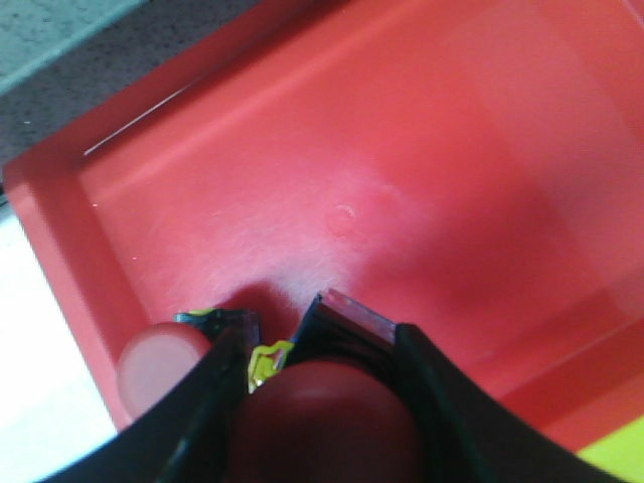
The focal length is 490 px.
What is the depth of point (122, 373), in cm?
17.8
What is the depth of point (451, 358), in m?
0.233
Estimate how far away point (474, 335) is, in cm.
23.3
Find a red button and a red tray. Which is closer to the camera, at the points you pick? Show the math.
Red button: at (322, 419), depth ≈ 9.0 cm
Red tray: at (423, 152), depth ≈ 24.4 cm
Comparison: 9.0 < 24.4
Closer: red button
